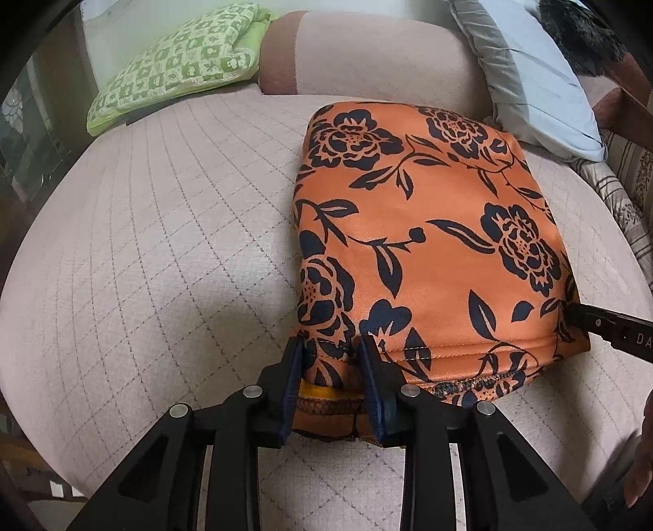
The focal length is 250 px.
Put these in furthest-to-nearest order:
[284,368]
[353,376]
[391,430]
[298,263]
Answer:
[298,263] > [353,376] > [284,368] > [391,430]

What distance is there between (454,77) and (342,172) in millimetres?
455

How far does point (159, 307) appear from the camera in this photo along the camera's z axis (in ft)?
0.56

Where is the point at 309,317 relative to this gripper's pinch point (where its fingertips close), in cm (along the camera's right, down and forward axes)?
(-1.0, -1.4, -0.2)

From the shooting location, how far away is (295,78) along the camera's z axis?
15.34 inches

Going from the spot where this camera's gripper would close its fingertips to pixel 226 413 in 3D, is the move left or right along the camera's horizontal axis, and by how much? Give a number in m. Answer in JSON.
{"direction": "left", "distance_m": 0.031}

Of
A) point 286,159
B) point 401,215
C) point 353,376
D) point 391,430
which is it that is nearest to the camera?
point 391,430

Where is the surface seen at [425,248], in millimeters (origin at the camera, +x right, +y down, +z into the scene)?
(59, -17, 146)

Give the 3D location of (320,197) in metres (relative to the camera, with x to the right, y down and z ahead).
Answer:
(-0.005, -0.050, 0.155)

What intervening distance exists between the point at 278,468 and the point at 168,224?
0.23 m

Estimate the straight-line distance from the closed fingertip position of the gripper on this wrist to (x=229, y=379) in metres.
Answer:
0.08

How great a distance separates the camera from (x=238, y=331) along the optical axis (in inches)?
6.56

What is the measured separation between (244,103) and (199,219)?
0.966 ft

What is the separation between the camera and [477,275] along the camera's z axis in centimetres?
14.2

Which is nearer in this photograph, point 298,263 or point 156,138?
point 298,263

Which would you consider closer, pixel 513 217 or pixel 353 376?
pixel 353 376

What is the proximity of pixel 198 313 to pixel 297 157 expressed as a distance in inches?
7.82

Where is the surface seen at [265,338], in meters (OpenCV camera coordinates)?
(-0.043, 0.042, 0.165)

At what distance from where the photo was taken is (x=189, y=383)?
0.475ft

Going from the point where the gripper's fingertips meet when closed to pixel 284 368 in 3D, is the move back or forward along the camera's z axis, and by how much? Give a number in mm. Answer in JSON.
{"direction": "back", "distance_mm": 39}

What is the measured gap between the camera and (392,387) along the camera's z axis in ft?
0.26

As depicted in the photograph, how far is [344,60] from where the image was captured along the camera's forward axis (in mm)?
356

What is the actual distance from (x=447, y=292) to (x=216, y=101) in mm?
502

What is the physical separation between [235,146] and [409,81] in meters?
0.37

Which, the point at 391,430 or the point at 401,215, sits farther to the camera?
the point at 401,215

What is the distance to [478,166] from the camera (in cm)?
17.8

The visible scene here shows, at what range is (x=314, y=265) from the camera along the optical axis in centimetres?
13.7
